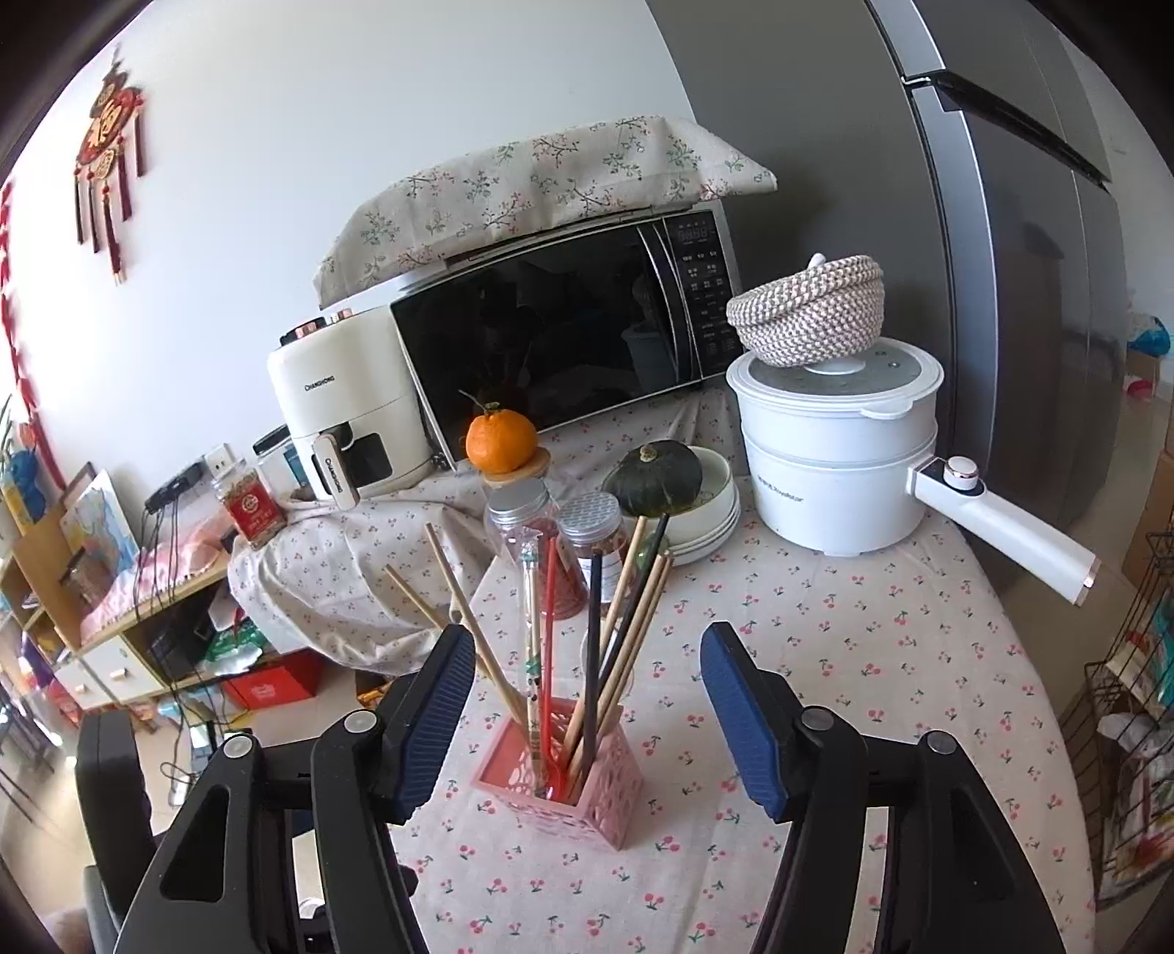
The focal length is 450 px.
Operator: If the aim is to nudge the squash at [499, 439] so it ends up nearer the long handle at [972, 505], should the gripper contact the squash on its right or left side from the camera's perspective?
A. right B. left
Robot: B
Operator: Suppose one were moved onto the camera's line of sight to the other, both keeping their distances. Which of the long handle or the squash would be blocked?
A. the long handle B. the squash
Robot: B
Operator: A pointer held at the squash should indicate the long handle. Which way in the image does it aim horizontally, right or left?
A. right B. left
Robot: A
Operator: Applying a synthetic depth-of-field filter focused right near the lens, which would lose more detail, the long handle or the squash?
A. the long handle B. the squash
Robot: B
